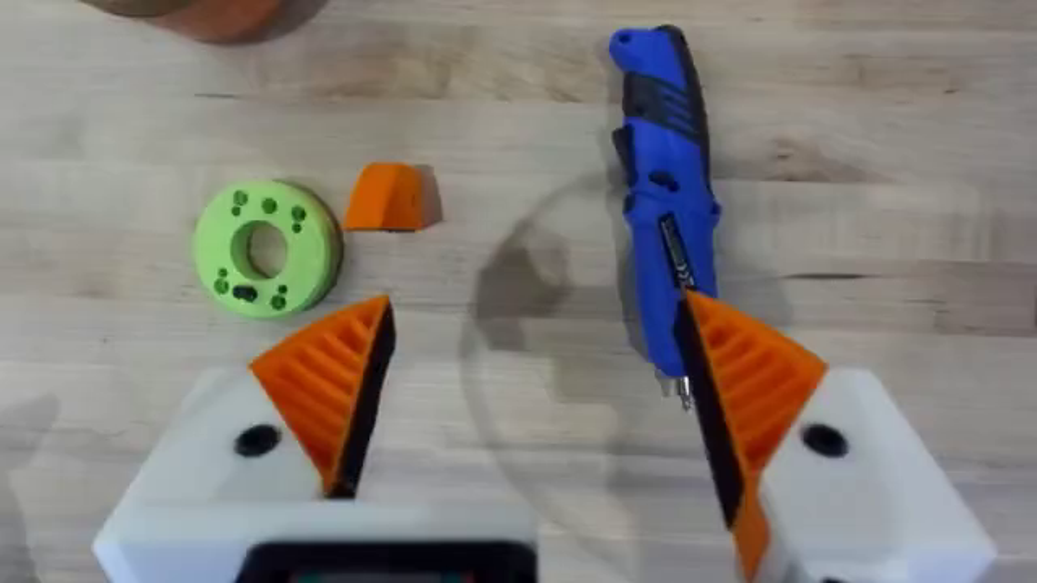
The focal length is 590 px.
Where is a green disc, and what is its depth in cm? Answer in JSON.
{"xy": [250, 204], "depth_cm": 37.0}
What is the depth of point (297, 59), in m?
0.382
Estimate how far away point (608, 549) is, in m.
0.395
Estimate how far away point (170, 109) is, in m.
0.390
